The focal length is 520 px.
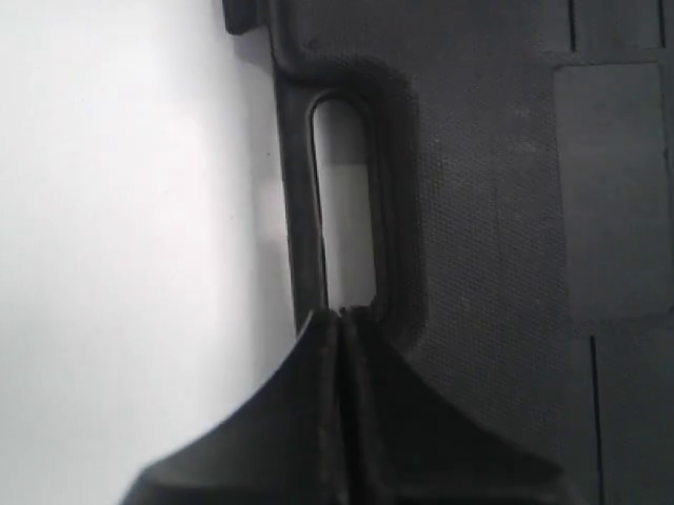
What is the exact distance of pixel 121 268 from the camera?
23.2 centimetres

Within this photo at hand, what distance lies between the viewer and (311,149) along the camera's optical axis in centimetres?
20.4

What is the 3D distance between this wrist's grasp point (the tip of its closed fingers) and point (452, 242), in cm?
8.7

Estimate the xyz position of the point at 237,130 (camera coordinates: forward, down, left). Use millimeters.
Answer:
(236, -45, 44)

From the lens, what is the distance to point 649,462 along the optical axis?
0.668 ft

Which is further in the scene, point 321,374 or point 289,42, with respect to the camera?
point 289,42

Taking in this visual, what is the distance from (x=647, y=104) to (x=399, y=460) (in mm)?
193

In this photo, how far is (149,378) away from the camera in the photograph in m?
0.236

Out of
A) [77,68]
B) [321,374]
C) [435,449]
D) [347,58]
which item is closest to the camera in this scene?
[435,449]

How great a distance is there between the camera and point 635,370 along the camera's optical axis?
0.201m

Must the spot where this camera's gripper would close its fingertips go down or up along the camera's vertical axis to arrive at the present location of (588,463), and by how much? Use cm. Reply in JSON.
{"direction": "down", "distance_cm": 5.8}

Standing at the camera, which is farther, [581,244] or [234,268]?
[234,268]

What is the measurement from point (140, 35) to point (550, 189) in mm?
183

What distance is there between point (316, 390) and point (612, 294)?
16.1 centimetres

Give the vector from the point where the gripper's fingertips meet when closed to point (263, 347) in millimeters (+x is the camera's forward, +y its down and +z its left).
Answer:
(123, 24, 35)

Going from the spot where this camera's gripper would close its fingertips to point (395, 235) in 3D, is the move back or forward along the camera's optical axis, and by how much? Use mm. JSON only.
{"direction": "forward", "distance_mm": 81}

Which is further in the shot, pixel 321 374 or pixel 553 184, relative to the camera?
pixel 553 184

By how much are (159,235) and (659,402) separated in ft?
0.711

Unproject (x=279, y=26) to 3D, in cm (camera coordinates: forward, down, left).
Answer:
(18.8, -7.3, 2.0)

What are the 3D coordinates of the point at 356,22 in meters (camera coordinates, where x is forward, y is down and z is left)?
(0.185, -0.074, -0.008)

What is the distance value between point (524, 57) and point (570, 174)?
0.047 metres

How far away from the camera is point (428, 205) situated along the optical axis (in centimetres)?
19.0

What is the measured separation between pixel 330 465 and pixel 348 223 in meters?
0.191

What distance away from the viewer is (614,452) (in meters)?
0.202

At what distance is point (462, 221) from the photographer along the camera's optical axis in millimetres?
192

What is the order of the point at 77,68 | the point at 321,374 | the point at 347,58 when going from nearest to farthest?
1. the point at 321,374
2. the point at 347,58
3. the point at 77,68

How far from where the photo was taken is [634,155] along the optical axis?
0.199 meters
